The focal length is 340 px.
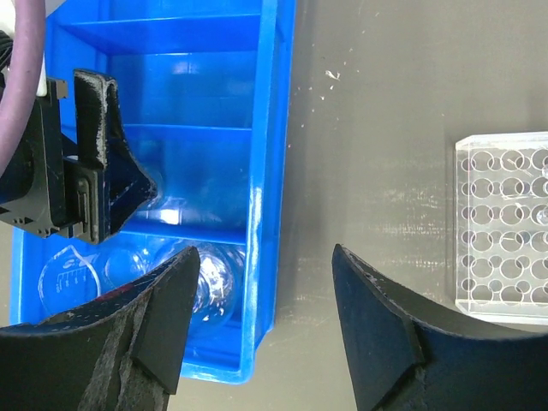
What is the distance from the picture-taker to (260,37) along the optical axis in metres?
0.216

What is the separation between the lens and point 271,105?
0.220m

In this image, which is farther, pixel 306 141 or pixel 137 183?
pixel 306 141

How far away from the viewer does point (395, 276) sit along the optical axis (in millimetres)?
283

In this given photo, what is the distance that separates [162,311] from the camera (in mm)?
97

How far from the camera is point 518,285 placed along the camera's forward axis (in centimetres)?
26.2

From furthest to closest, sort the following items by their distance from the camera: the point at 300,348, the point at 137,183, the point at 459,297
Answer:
the point at 300,348
the point at 459,297
the point at 137,183

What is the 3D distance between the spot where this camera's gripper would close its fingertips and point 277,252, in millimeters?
144

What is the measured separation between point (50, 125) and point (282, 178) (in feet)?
0.542

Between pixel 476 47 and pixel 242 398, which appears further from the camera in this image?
pixel 242 398

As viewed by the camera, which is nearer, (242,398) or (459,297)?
(459,297)

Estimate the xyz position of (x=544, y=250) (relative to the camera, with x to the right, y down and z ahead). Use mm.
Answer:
(210, 33, 258)

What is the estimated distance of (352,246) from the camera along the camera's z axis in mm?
290

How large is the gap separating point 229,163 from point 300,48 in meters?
0.120

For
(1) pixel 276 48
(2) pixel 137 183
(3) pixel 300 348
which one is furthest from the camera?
(3) pixel 300 348

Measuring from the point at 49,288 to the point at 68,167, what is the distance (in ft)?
0.484

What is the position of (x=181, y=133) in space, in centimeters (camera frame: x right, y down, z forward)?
(-7.8, -6.4, 28.4)

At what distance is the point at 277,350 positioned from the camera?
0.306 meters

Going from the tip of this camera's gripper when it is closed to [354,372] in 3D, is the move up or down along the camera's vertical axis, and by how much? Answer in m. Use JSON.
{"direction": "down", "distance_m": 0.035}

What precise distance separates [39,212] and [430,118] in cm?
28.5

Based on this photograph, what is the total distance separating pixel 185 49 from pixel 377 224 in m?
0.233

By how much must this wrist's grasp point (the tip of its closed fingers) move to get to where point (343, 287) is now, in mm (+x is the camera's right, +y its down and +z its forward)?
(30, 10, -21)

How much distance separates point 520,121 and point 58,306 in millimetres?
411

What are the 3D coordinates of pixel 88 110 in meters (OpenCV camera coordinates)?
(-0.103, -0.054, 0.184)

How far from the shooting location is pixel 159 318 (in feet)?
0.311

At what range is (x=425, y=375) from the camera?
0.203 feet

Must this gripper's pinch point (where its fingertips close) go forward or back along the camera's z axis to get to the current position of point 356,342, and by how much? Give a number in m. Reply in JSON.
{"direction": "back", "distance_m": 0.039}
